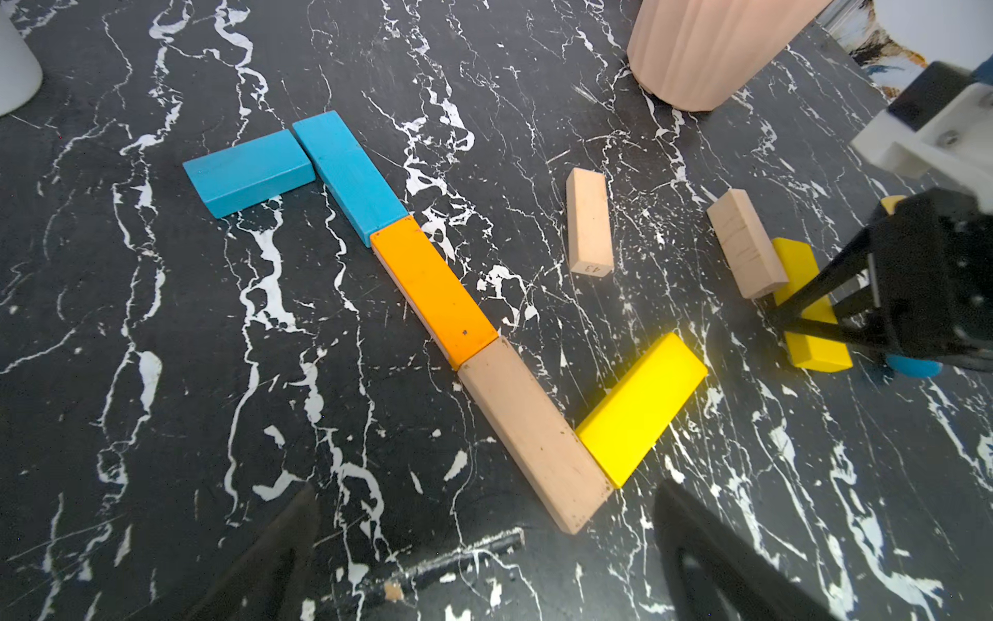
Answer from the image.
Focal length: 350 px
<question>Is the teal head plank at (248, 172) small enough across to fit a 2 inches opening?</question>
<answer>Yes.</answer>
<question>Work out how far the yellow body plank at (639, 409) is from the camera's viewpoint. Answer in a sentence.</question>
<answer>It's about 7.3 inches away.</answer>
